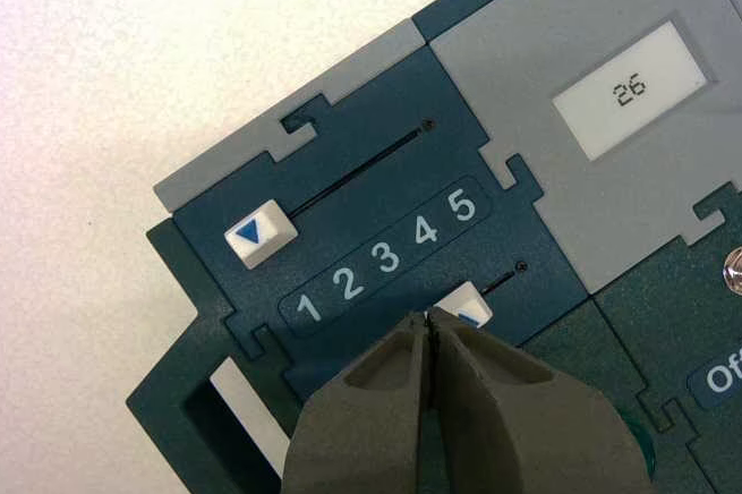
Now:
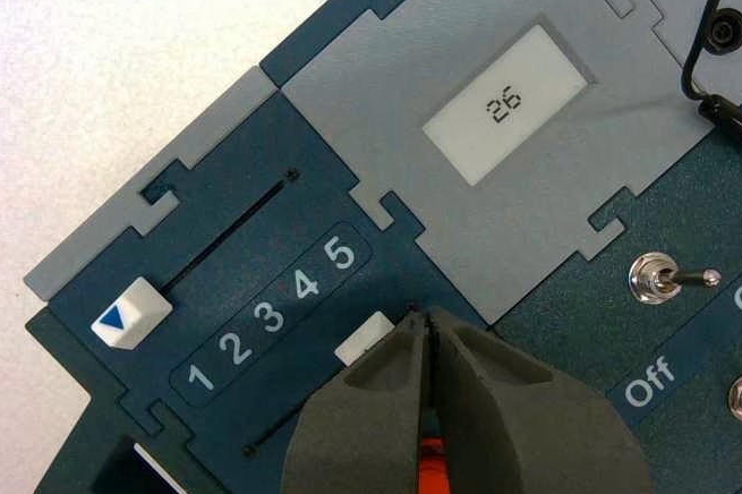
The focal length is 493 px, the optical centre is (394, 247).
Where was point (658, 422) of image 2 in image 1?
[733, 410]
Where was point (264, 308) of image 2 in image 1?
[382, 248]
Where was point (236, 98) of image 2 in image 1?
[386, 45]
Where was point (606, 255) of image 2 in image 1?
[705, 243]
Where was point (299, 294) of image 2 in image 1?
[418, 239]
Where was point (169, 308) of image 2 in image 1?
[295, 233]
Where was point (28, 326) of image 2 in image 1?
[150, 235]
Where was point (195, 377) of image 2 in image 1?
[304, 307]
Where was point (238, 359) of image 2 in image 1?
[349, 295]
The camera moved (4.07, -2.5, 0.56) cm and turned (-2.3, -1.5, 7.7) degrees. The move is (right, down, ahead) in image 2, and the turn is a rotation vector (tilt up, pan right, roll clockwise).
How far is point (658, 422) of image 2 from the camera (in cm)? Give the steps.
In image 1: (733, 410)
Lens distortion: small
With the camera's turn undone = (733, 410) rotated by (2.3, 1.5, -7.7) degrees = (766, 343)
Disparity in x = 766 - 658 = 108 px
Pixels from centre = 766 - 394 = 372 px
Depth = (focal length · move right - pixels from centre · move ahead) / disparity = (493 · 4.07 - 372 · 0.56) / 108 = (2006.51 - 208.32) / 108 = 1798.19 / 108 = 16.6 cm
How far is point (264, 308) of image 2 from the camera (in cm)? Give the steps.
In image 1: (382, 248)
Lens distortion: small
With the camera's turn undone = (382, 248) rotated by (2.3, 1.5, -7.7) degrees = (394, 229)
Disparity in x = 394 - 264 = 130 px
Pixels from centre = 394 - 394 = 0 px
Depth = (focal length · move right - pixels from centre · move ahead) / disparity = (493 · 4.07 - 0 · 0.56) / 130 = (2006.51 - 0) / 130 = 2006.51 / 130 = 15.4 cm
